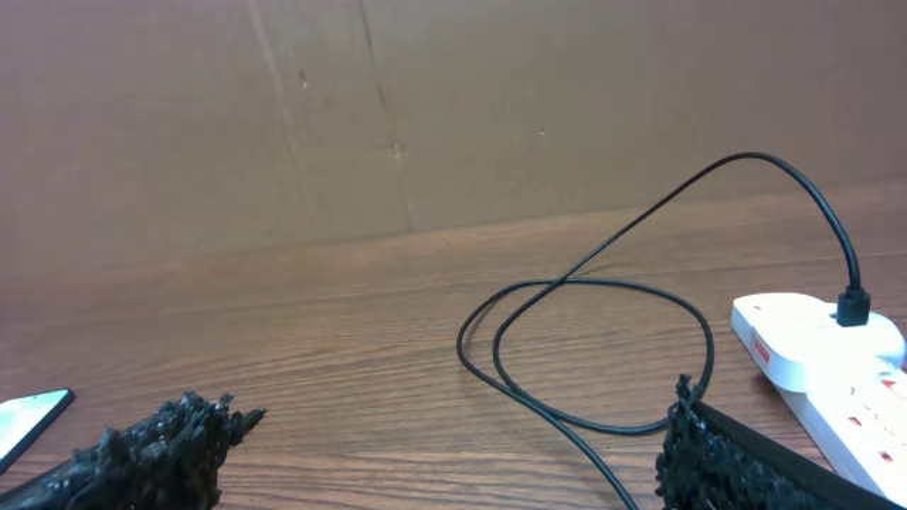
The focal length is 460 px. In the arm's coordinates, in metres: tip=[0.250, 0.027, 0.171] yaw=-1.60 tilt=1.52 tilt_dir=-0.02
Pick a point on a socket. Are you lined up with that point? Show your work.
Socket: at (831, 353)
Going straight down, the gripper lands: below the picture
Gap right in the picture ≈ 0.194 m
Gap up in the picture ≈ 0.135 m
Picture right, in the arm's axes = (cos(yaw), sin(yaw)) = (cos(-1.60), sin(-1.60)) = (-0.029, -1.000)
Picture up, in the arm's axes = (-sin(yaw), cos(yaw)) = (1.000, -0.029)
Move = gap right × picture right + gap up × picture up = 0.194 × (-0.029, -1.000) + 0.135 × (1.000, -0.029) = (0.129, -0.198) m
New position = tip + move = (0.250, 0.027) + (0.129, -0.198) = (0.379, -0.171) m
Distance to move = √(0.129² + (-0.198)²) = 0.236 m
Lined up (within 0.02 m)? 0.236 ≥ 0.02, so no
